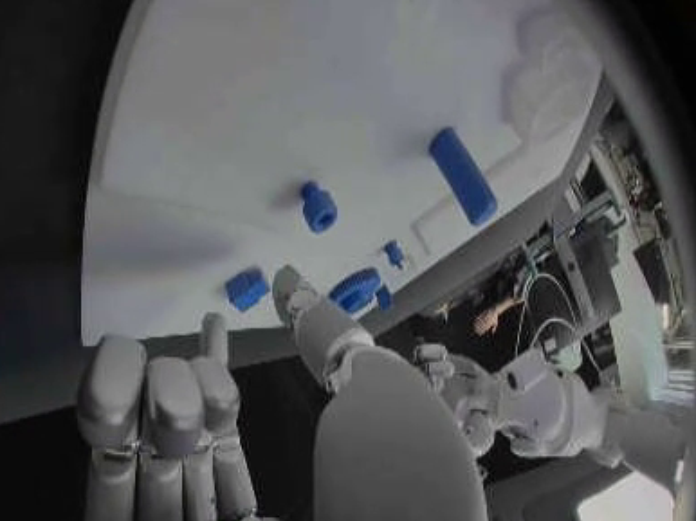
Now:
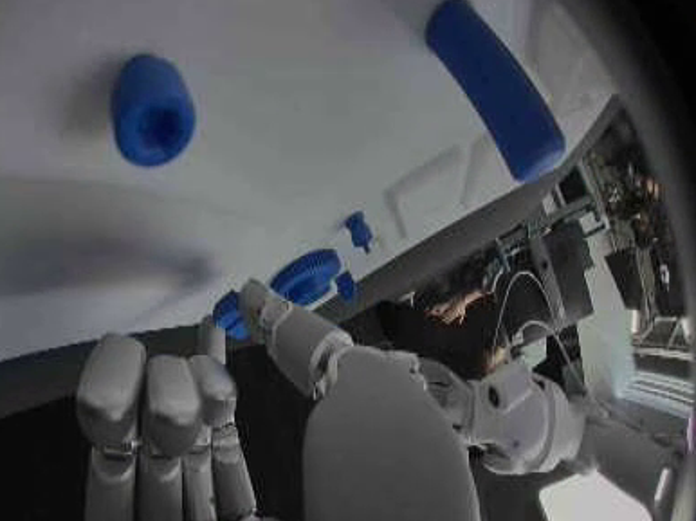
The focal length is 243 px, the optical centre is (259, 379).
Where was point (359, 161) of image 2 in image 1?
[392, 211]
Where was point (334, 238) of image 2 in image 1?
[375, 260]
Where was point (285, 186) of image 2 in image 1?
[348, 230]
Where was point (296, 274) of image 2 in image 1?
[346, 289]
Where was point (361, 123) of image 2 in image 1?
[393, 192]
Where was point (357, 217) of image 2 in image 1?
[392, 243]
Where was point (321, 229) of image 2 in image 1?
[366, 255]
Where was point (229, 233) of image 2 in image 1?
[310, 258]
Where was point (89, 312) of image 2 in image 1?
[208, 308]
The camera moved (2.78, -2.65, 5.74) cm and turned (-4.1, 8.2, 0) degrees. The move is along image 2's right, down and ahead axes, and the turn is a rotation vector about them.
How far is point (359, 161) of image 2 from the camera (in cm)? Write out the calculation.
In image 1: (392, 211)
Lens distortion: too large to triangulate
Depth ≈ 8.4 cm
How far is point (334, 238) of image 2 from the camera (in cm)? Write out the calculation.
In image 1: (375, 260)
Lens distortion: too large to triangulate
Depth ≈ 15.8 cm
